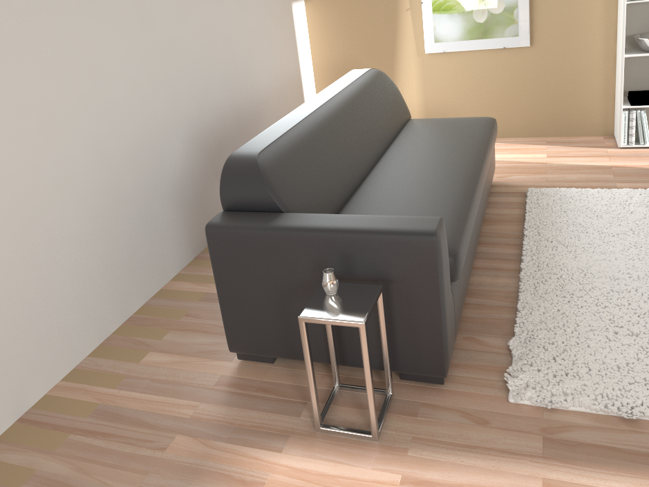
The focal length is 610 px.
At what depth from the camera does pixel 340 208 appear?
109 inches

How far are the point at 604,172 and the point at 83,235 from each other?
10.7ft

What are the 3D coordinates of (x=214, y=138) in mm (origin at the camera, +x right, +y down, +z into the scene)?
(-691, -658, 3764)

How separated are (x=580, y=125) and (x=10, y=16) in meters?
4.09

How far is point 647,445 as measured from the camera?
6.61 ft

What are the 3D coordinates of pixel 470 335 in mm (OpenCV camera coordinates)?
(613, 381, 2635)

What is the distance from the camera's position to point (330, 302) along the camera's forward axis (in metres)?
2.10

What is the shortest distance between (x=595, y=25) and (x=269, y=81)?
247 centimetres

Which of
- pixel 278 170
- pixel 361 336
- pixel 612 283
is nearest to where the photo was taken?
pixel 361 336

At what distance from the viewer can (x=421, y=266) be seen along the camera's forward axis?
2127 millimetres

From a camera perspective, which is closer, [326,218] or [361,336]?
[361,336]

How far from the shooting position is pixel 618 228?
128 inches

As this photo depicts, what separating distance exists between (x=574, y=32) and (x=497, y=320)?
9.30ft

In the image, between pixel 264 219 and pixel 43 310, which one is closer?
pixel 264 219

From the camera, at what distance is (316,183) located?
2.66 meters

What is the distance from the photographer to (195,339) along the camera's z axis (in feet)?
9.38

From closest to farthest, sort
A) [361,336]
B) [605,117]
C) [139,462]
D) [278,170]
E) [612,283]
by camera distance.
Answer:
[361,336] → [139,462] → [278,170] → [612,283] → [605,117]

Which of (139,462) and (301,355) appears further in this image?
(301,355)

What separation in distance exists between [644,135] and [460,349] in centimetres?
277

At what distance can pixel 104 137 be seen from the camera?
2.83 metres

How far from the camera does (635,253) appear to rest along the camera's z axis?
3.02 meters

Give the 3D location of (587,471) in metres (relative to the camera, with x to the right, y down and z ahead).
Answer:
(0.80, 0.68, 1.96)

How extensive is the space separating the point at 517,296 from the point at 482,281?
202mm
